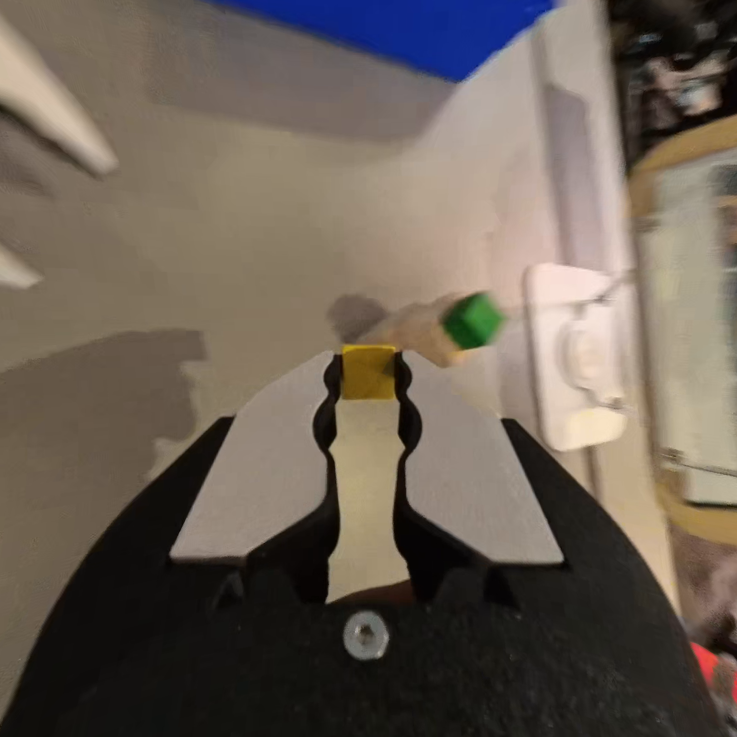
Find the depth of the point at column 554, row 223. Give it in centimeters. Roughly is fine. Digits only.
47
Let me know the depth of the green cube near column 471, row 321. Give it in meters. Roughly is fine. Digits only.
0.22
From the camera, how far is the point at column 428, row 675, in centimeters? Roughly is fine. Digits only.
4
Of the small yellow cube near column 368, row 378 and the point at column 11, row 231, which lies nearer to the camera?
small yellow cube near column 368, row 378
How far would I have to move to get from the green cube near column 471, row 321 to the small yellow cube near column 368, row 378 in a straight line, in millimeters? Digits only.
108
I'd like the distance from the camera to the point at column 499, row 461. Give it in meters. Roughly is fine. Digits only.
0.08
